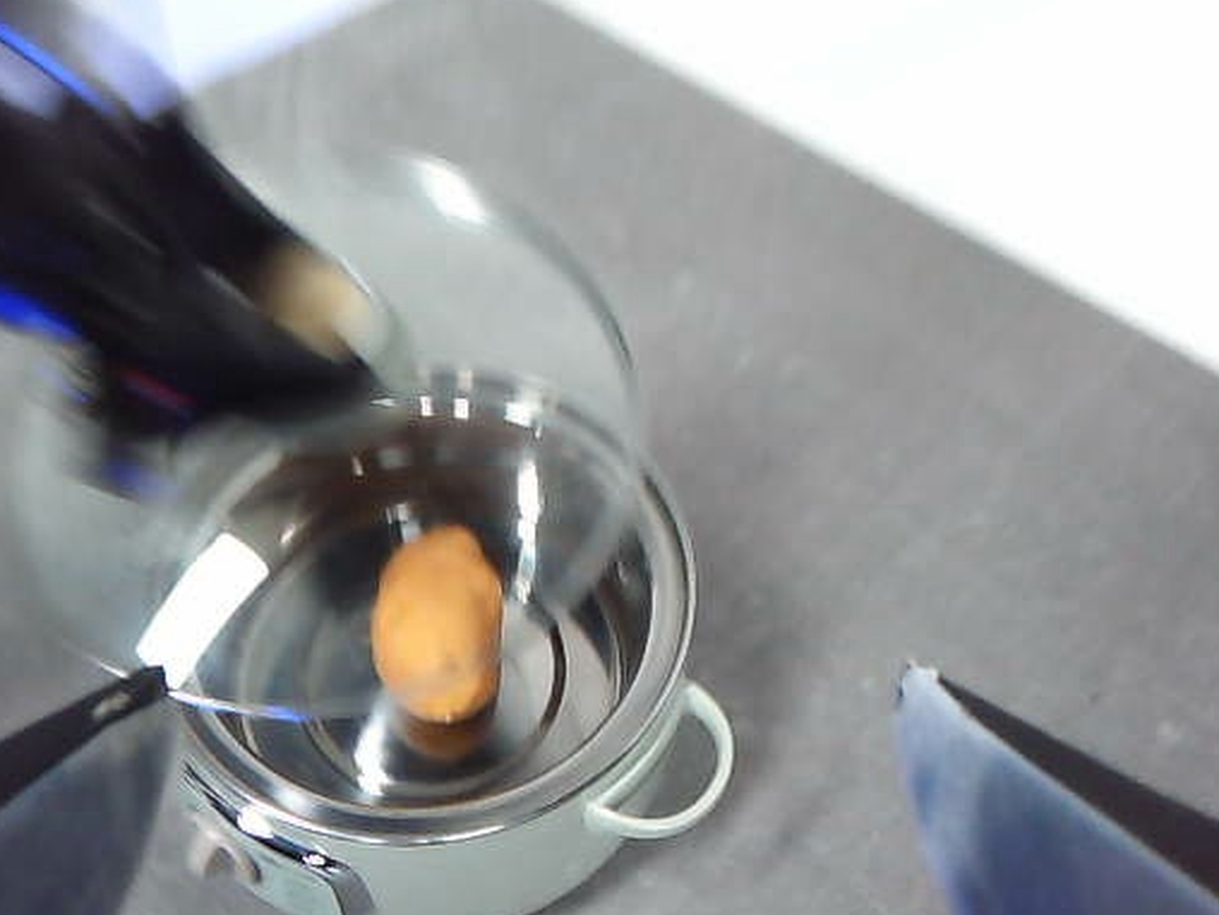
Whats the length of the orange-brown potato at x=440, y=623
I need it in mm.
My estimate is 91 mm.
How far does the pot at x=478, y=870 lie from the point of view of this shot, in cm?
43 cm or so.
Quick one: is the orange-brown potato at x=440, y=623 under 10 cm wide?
yes
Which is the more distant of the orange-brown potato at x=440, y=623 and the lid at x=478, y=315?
The lid is further away.
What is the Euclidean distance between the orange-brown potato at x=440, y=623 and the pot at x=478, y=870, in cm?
Somewhere around 11 cm.
